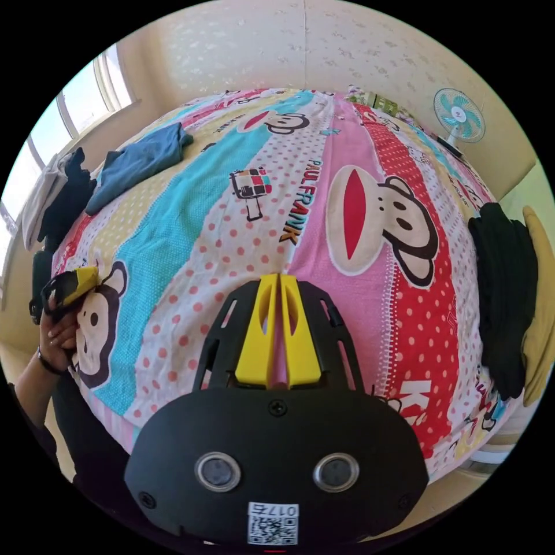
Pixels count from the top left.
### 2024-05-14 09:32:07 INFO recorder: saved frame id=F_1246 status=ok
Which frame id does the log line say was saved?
F_1246

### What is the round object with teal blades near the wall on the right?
An electric fan.

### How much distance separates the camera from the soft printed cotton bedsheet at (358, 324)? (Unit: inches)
The soft printed cotton bedsheet at (358, 324) sits about 4.6in away.

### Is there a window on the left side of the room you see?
Yes, there is.

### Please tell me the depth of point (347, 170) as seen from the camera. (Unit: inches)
That's 8.0in.

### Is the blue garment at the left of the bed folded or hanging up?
Folded.

